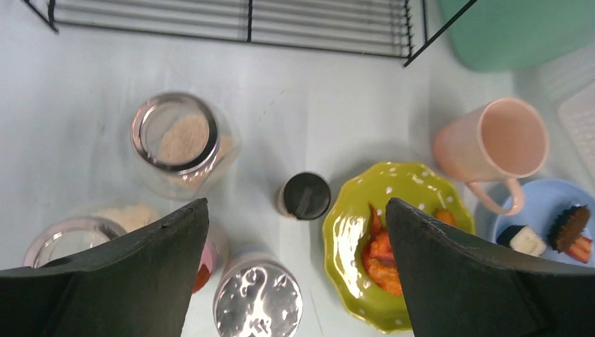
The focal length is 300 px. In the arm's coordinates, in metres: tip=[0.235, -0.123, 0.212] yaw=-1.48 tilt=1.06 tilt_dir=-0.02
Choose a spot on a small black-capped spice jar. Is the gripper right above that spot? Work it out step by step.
Small black-capped spice jar: at (302, 203)
Going straight down, the gripper lands at: (264, 217)
Gap right in the image ≈ 0.023 m
Gap up in the image ≈ 0.010 m
Image right, in the arm's axes = (cos(yaw), sin(yaw)) = (cos(-1.48), sin(-1.48)) = (0.091, -0.996)
Image up, in the arm's axes = (-sin(yaw), cos(yaw)) = (0.996, 0.091)
Move = gap right * image right + gap up * image up = 0.023 * (0.091, -0.996) + 0.010 * (0.996, 0.091) = (0.012, -0.022) m
New position = tip + move = (0.235, -0.123) + (0.012, -0.022) = (0.247, -0.145) m
Length of the move = sqrt(0.012^2 + (-0.022)^2) = 0.025 m
Lined up (within 0.02 m)? 0.025 >= 0.02, so no
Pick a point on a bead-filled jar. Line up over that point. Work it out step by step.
Bead-filled jar: at (184, 137)
Going straight down, the gripper lands at: (264, 217)
Gap right in the image ≈ -0.087 m
Gap up in the image ≈ 0.082 m
Image right, in the arm's axes = (cos(yaw), sin(yaw)) = (cos(-1.48), sin(-1.48)) = (0.091, -0.996)
Image up, in the arm's axes = (-sin(yaw), cos(yaw)) = (0.996, 0.091)
Move = gap right * image right + gap up * image up = -0.087 * (0.091, -0.996) + 0.082 * (0.996, 0.091) = (0.074, 0.094) m
New position = tip + move = (0.235, -0.123) + (0.074, 0.094) = (0.309, -0.029) m
Length of the move = sqrt(0.074^2 + 0.094^2) = 0.120 m
Lined up before the move (within 0.02 m)? 0.120 >= 0.02, so no
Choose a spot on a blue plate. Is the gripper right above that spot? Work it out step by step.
Blue plate: at (552, 194)
Going straight down, the gripper lands at: (264, 217)
Gap right in the image ≈ 0.391 m
Gap up in the image ≈ 0.032 m
Image right, in the arm's axes = (cos(yaw), sin(yaw)) = (cos(-1.48), sin(-1.48)) = (0.091, -0.996)
Image up, in the arm's axes = (-sin(yaw), cos(yaw)) = (0.996, 0.091)
Move = gap right * image right + gap up * image up = 0.391 * (0.091, -0.996) + 0.032 * (0.996, 0.091) = (0.067, -0.387) m
New position = tip + move = (0.235, -0.123) + (0.067, -0.387) = (0.302, -0.510) m
Length of the move = sqrt(0.067^2 + (-0.387)^2) = 0.393 m
Lined up (within 0.02 m)? 0.393 >= 0.02, so no
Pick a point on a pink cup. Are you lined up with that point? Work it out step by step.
Pink cup: at (492, 143)
Going straight down, the gripper lands at: (264, 217)
Gap right in the image ≈ 0.288 m
Gap up in the image ≈ 0.094 m
Image right, in the arm's axes = (cos(yaw), sin(yaw)) = (cos(-1.48), sin(-1.48)) = (0.091, -0.996)
Image up, in the arm's axes = (-sin(yaw), cos(yaw)) = (0.996, 0.091)
Move = gap right * image right + gap up * image up = 0.288 * (0.091, -0.996) + 0.094 * (0.996, 0.091) = (0.120, -0.278) m
New position = tip + move = (0.235, -0.123) + (0.120, -0.278) = (0.355, -0.401) m
Length of the move = sqrt(0.120^2 + (-0.278)^2) = 0.303 m
Lined up (within 0.02 m)? 0.303 >= 0.02, so no
